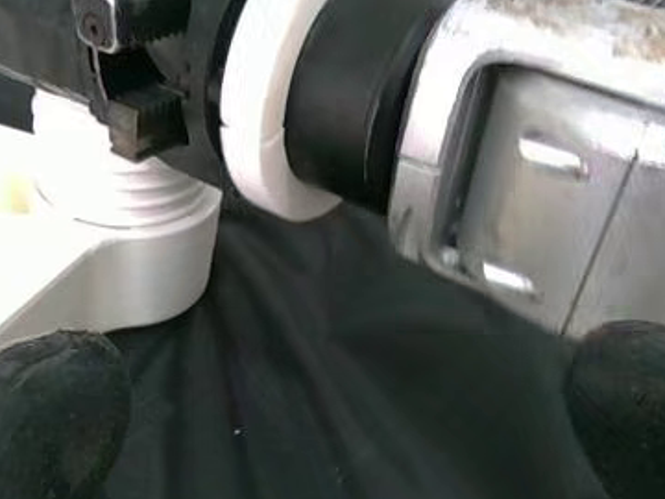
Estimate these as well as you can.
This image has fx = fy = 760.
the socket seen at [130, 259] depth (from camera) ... 19.8 cm
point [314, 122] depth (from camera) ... 12.3 cm
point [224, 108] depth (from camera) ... 12.6 cm
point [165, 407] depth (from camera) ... 19.2 cm
